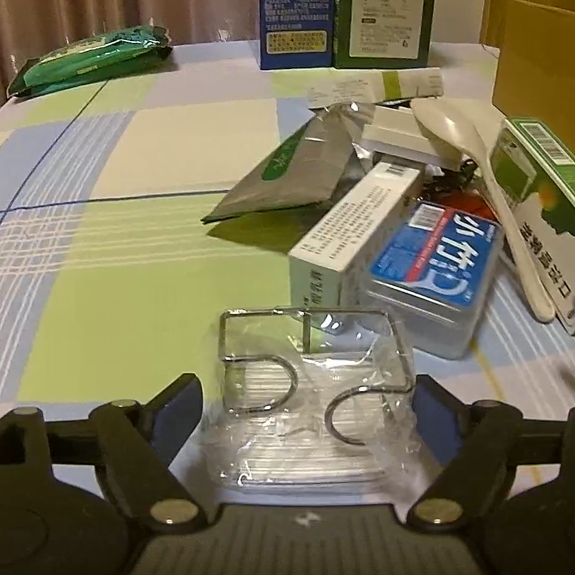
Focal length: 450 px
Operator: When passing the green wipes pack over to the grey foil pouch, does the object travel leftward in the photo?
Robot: no
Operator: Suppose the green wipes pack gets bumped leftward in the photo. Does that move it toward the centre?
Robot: no
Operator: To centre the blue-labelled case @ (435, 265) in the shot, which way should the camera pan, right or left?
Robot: right
